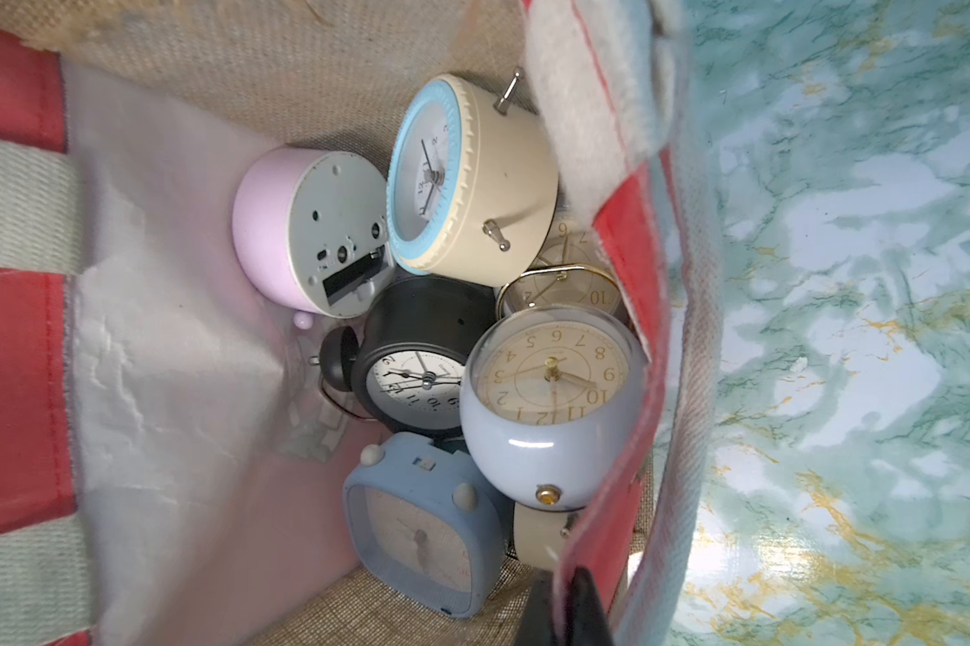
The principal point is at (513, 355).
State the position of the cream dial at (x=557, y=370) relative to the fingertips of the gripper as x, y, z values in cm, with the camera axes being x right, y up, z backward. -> (0.9, 4.2, -9.6)
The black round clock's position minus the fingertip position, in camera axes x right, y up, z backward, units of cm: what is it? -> (-5.6, 6.7, -13.7)
